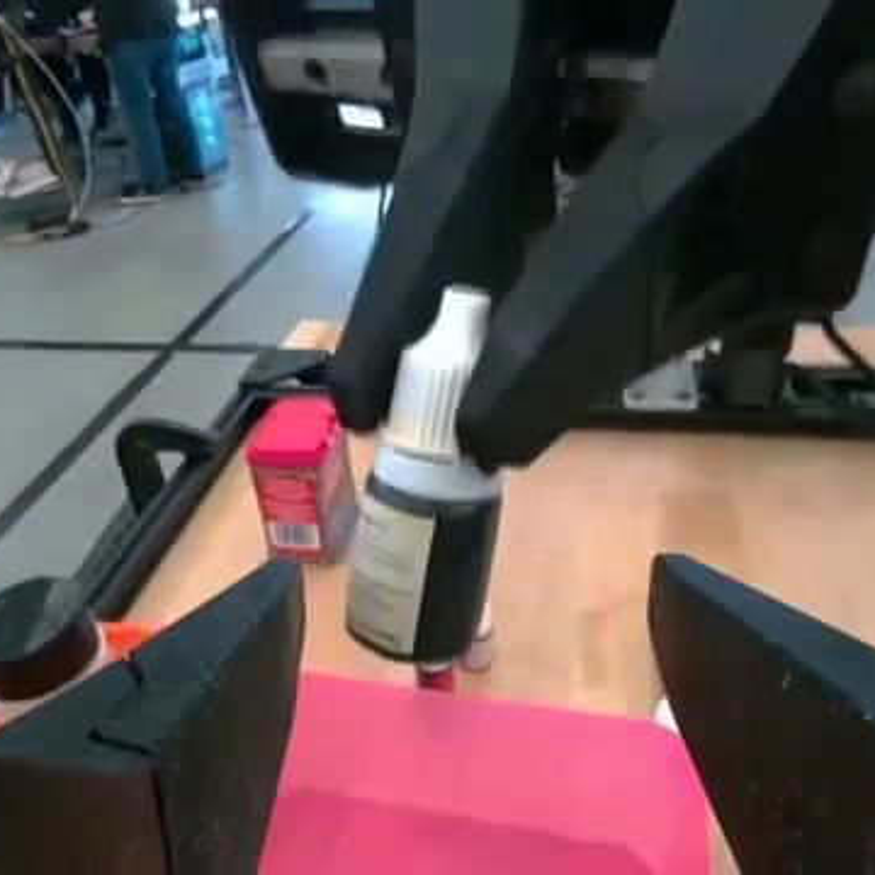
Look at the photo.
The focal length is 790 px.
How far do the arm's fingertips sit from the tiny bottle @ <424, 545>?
About 13 millimeters

